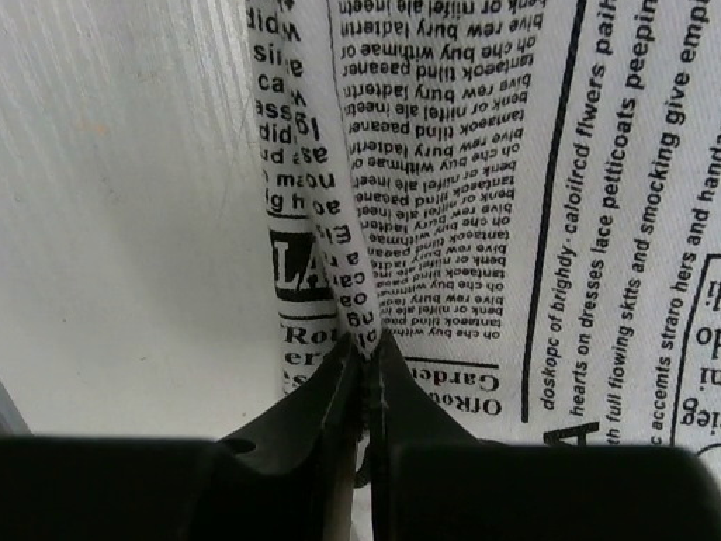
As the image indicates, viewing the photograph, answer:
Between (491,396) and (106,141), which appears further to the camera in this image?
(491,396)

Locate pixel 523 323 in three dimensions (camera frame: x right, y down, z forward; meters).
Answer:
(0.041, 0.014, 0.137)

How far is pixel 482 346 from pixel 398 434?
0.067m

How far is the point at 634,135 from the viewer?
0.366 feet

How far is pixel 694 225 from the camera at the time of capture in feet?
0.390

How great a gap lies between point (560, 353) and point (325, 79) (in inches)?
3.49

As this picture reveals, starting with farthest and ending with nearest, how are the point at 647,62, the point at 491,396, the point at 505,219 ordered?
the point at 491,396, the point at 505,219, the point at 647,62

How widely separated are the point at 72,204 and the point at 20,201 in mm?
12

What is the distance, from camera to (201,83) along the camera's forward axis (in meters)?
0.111

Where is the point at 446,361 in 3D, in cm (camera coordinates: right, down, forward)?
(2.3, 2.4, 14.3)

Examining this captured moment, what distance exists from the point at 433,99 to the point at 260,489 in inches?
3.61

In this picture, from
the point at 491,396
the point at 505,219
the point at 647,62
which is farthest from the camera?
the point at 491,396

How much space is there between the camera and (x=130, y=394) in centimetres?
16.3

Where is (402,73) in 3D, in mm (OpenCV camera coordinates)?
(9, -40, 113)

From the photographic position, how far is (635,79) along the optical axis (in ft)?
0.350

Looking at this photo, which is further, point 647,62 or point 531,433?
point 531,433

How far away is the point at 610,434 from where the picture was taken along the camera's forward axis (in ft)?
0.493

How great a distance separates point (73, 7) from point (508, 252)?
0.332ft

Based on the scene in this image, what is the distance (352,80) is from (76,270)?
0.270ft

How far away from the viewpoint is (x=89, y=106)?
115 millimetres

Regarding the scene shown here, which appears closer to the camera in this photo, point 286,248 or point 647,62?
point 647,62

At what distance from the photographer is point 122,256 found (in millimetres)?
135

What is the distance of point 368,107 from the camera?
0.117 metres
